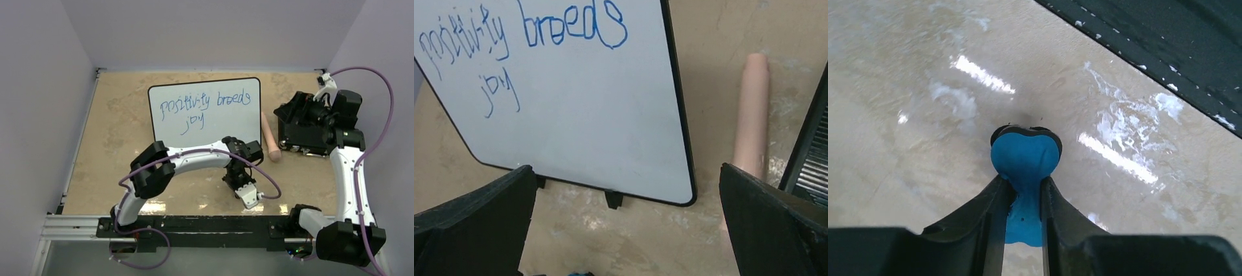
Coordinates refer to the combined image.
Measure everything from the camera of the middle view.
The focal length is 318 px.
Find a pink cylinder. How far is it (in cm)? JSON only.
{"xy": [751, 112], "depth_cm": 35.3}
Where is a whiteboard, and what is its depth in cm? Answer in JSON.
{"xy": [567, 95], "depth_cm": 36.0}
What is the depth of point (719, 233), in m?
0.37
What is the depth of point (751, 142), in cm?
34.3
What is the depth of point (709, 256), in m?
0.37
